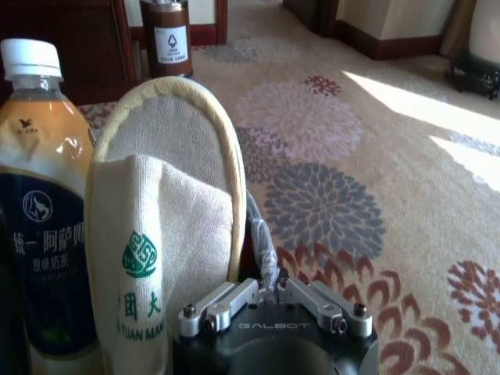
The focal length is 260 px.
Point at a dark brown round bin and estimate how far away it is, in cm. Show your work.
Location: (166, 19)
Opposite edges: (145, 39), (190, 36)
Size in the image = √((190 − 145)² + (39 − 36)²) = 45 px
Real size ≈ 19.8 cm
Depth = focal length × real size / size in the image = 260 × 19.8 / 45 = 114.4 cm
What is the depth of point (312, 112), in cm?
115.3
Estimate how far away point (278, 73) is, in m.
1.40
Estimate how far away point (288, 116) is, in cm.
111.1
